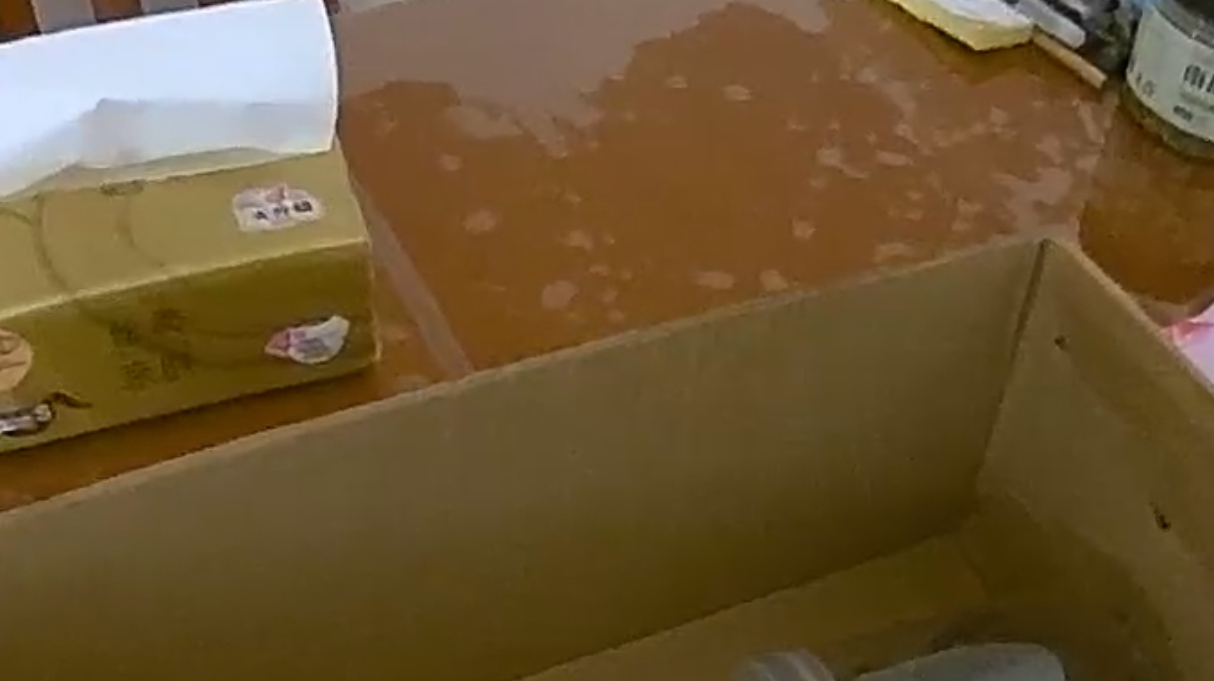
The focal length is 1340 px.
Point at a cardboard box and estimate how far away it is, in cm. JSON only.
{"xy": [67, 311], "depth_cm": 35.4}
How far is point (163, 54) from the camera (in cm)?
35.9
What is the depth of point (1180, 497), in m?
0.267
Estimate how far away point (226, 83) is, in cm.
36.0
